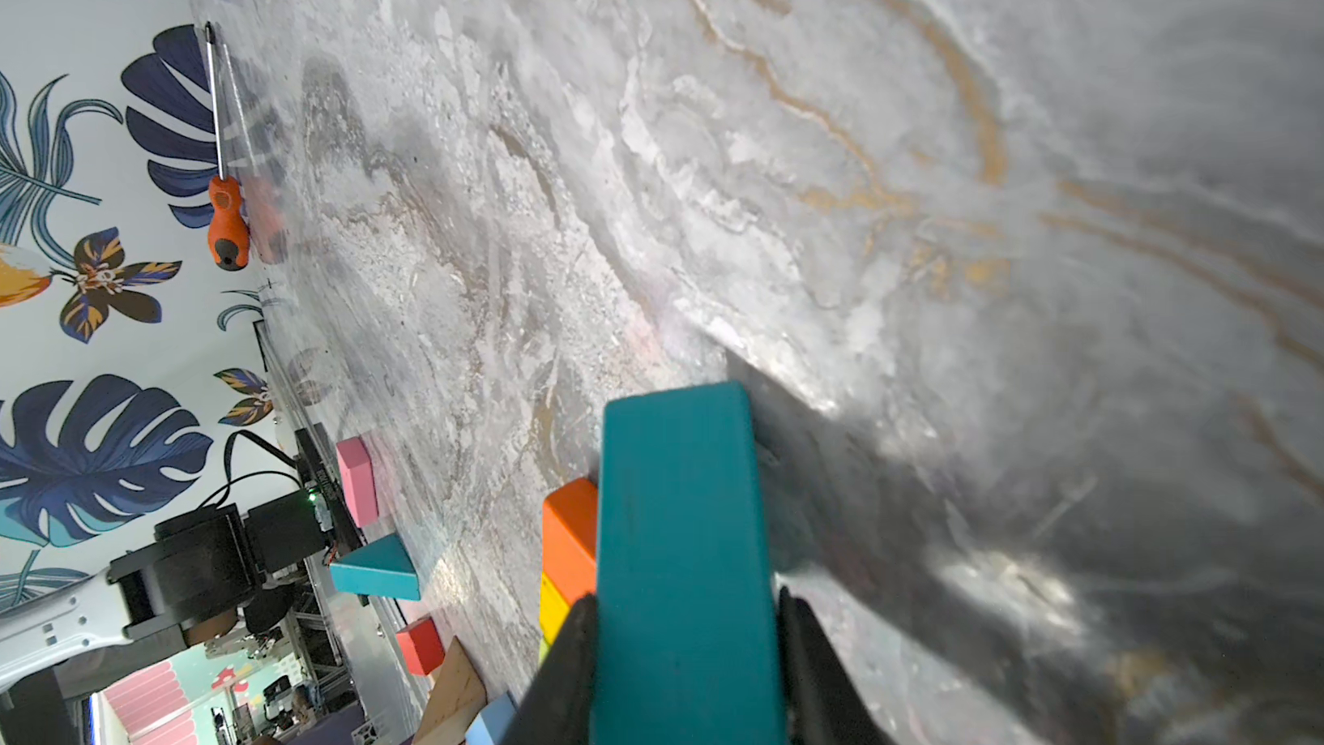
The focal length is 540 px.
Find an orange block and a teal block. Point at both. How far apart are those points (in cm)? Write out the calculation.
Orange block: at (570, 520), depth ≈ 14.5 cm
Teal block: at (689, 685), depth ≈ 8.0 cm
Offset in the image plane ≈ 3.2 cm
Depth offset = 14.5 - 8.0 = 6.5 cm
Distance = √(offset in the image plane² + depth offset²) = √(3.2² + 6.5²) = 7.2 cm
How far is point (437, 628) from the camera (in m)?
0.35
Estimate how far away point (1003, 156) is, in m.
0.07
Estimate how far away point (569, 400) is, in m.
0.15
